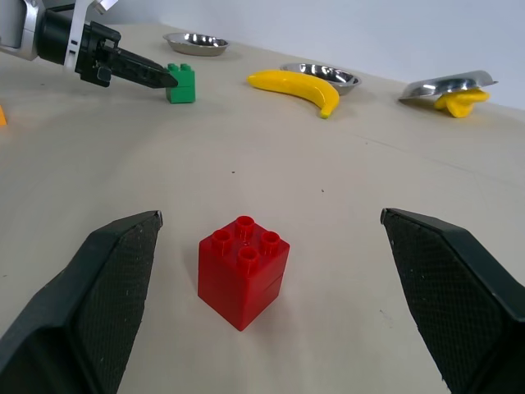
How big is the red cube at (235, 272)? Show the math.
True size ≈ 5.0 cm
Endpoints: (208, 304), (271, 232)
Size in pixels = √((271 - 208)² + (304 - 232)²) = 96 px
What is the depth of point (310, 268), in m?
0.19
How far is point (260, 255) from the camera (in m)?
0.15
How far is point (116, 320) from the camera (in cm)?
6.9
